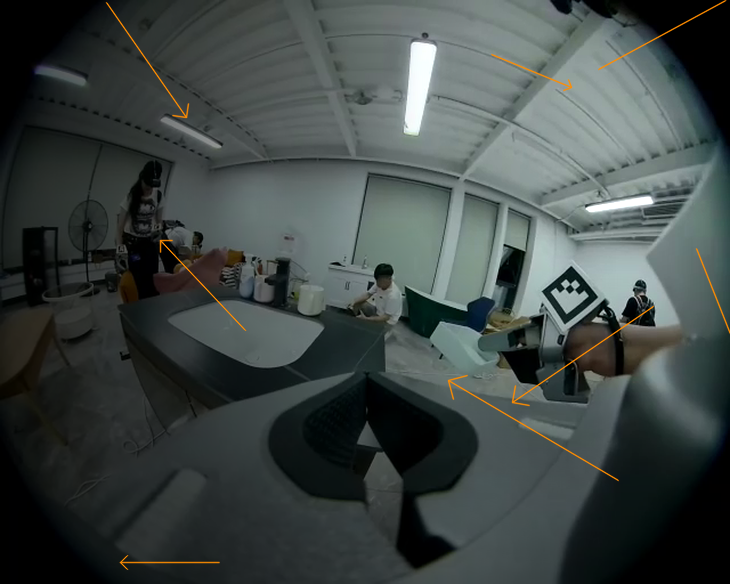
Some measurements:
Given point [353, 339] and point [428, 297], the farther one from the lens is point [428, 297].
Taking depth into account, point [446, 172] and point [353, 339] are 10.8 ft apart.
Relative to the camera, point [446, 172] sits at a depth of 8.1 ft.
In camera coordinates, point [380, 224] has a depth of 9.9 ft.
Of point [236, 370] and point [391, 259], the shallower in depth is point [236, 370].
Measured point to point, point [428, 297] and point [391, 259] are 3.2 ft apart.
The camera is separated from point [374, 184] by 9.5 ft.
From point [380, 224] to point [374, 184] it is 2.6 ft.
